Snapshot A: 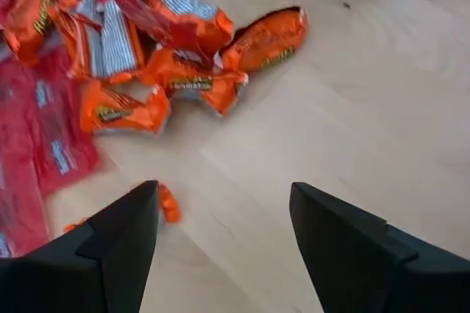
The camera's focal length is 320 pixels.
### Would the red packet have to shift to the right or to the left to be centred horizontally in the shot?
right

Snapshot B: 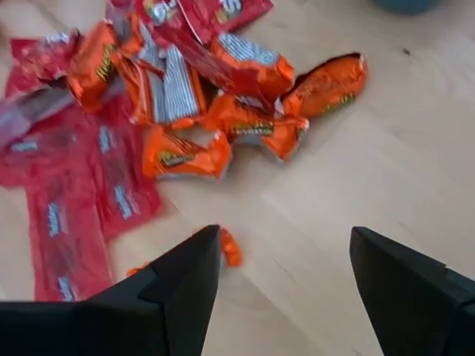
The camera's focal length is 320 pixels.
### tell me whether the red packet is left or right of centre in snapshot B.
left

